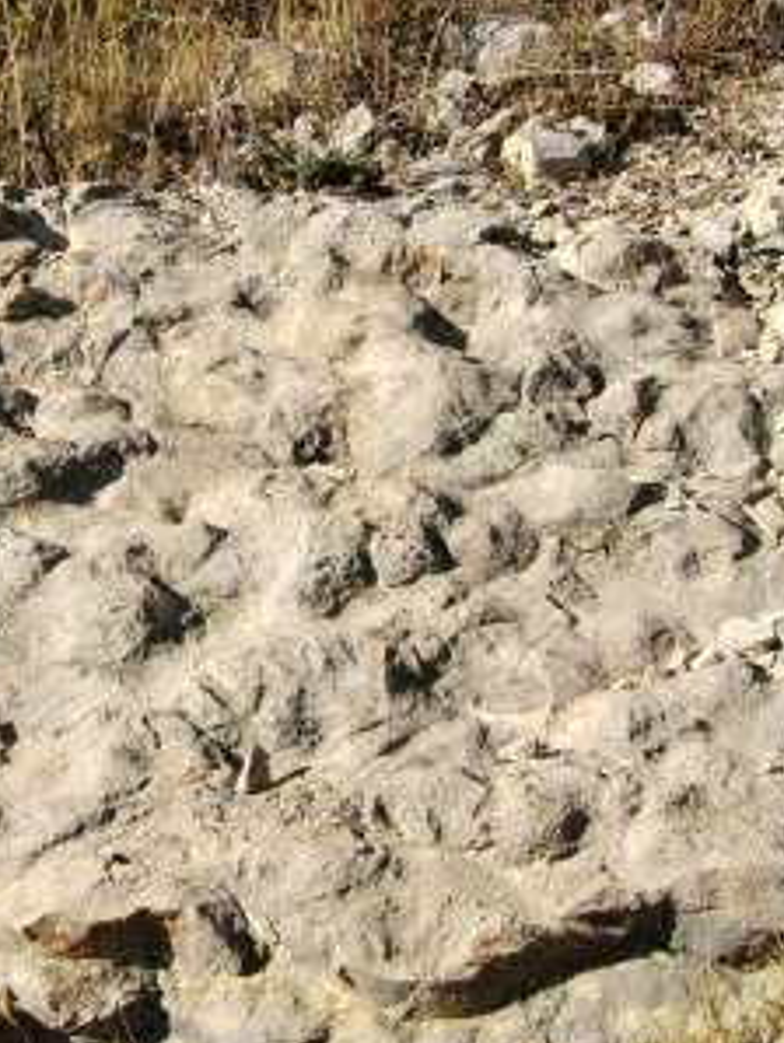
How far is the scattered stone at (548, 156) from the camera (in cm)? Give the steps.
Endpoints: (499, 152), (607, 150)
Actual size ≈ 30.4 cm
Size in pixels = √((607 - 499)² + (152 - 150)²) = 108 px
Focal length ≈ 1890 px
Depth = focal length · actual size / size in pixels = 1890 · 30.4 / 108 = 532.0 cm
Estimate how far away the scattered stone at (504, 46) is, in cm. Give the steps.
Endpoints: (467, 47), (550, 47)
Actual size ≈ 25.9 cm
Size in pixels = 550 - 467 = 83 px
Depth = focal length · actual size / size in pixels = 1890 · 25.9 / 83 = 589.8 cm
